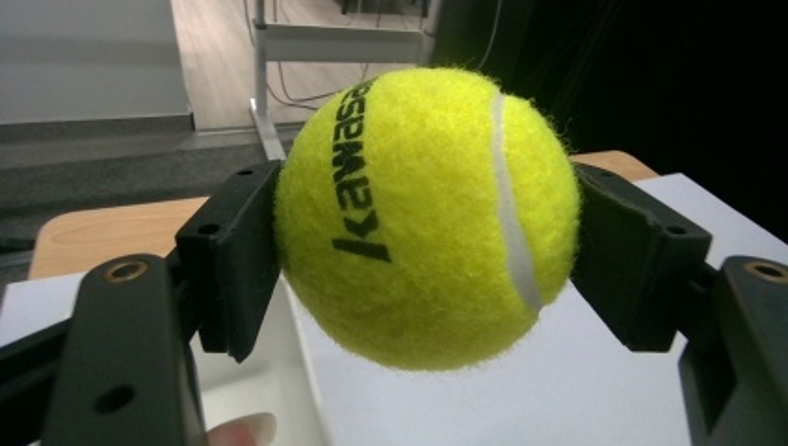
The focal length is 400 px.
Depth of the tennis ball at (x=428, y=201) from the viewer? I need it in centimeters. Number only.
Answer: 7.3
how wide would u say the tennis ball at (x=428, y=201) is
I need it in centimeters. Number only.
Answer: 6.6
